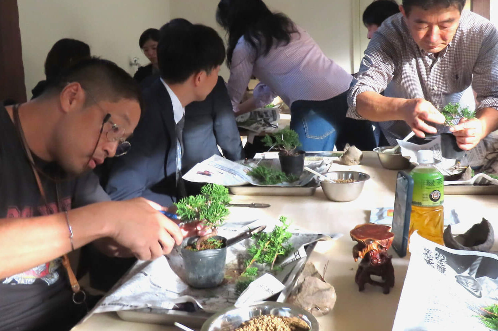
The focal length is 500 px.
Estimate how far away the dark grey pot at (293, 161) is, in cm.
195.6
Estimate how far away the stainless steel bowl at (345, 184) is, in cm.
169.5
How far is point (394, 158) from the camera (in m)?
2.143
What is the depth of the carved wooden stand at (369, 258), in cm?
102.4
